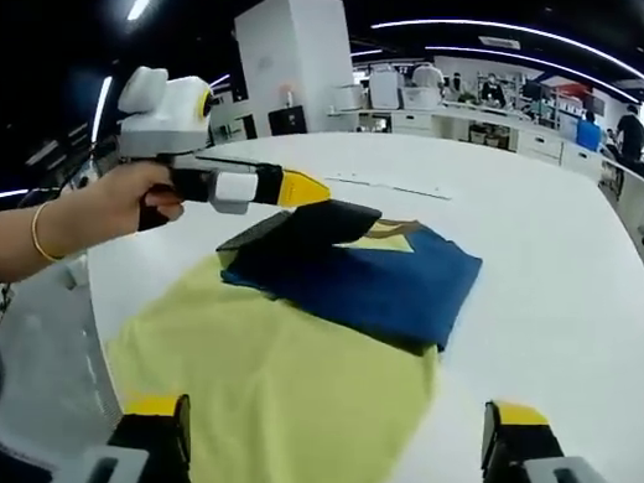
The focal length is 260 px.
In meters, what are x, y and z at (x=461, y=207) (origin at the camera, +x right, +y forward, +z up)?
(0.242, 0.410, 0.066)

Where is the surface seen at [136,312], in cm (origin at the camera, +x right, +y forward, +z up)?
(-28.7, 31.8, -9.7)

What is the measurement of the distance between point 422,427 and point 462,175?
55.3cm

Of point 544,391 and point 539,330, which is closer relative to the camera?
point 544,391

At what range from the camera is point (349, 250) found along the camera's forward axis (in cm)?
33.9

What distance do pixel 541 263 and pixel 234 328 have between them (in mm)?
401

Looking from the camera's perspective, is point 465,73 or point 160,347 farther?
point 465,73

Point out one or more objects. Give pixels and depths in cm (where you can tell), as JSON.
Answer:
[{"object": "white table", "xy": [543, 259], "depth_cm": 26.9}, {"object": "yellow T-shirt", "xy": [282, 389], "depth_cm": 19.3}, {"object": "dark sleeve", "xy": [295, 226]}]

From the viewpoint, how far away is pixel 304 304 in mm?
273

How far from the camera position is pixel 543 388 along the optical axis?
5.26 inches

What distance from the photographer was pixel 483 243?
0.319 meters

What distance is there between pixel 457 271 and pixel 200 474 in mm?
327

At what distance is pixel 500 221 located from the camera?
0.359 m

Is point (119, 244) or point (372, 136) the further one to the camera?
point (372, 136)

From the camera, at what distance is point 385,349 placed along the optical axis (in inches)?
8.27

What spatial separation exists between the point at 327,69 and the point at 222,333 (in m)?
3.226

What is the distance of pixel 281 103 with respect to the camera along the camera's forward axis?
275.3cm

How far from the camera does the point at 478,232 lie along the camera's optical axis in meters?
0.344
